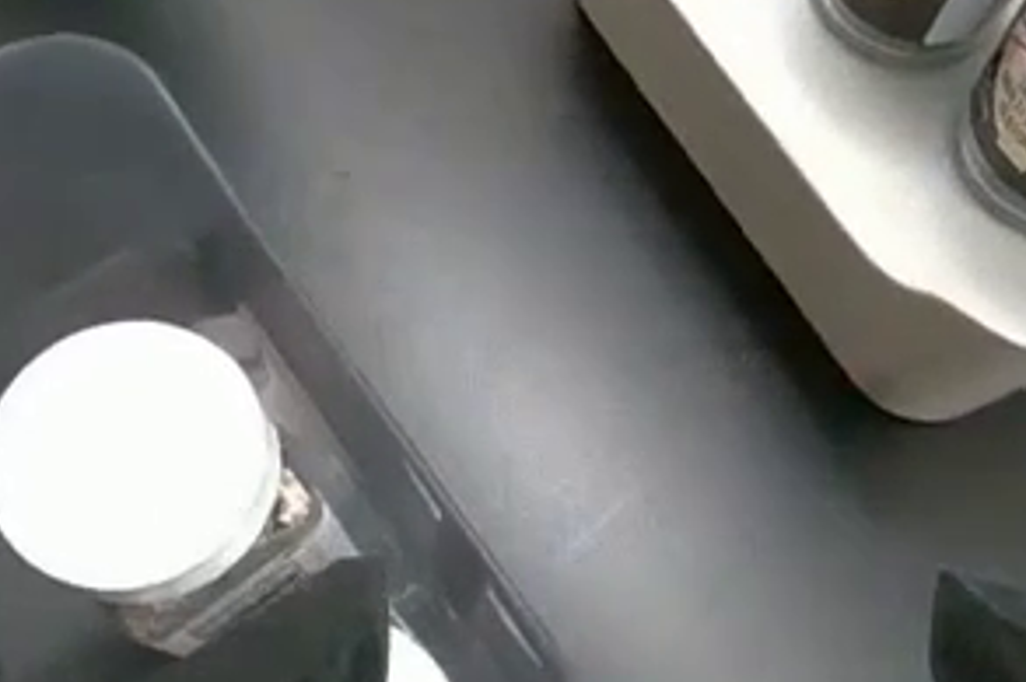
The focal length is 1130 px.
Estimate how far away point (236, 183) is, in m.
0.318
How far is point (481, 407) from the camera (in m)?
0.302
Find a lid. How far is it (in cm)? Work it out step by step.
Location: (131, 431)
Edge pixels: (131, 323), (131, 599)
Size in the image = 599 − 323 = 276 px
True size ≈ 4.6 cm
Distance from the camera = focal length × true size / size in the image = 1130 × 4.6 / 276 = 18.8 cm
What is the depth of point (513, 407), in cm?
30.3
